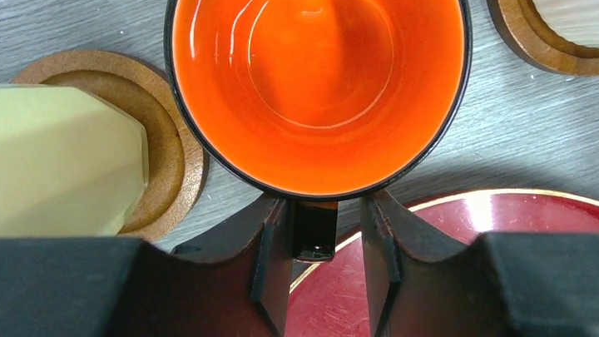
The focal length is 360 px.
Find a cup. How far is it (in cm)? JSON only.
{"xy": [317, 25], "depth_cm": 13.0}
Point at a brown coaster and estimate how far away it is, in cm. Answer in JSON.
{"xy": [106, 74], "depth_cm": 18.1}
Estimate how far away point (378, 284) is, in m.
0.086
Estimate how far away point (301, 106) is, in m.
0.135
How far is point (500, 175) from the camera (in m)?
0.211
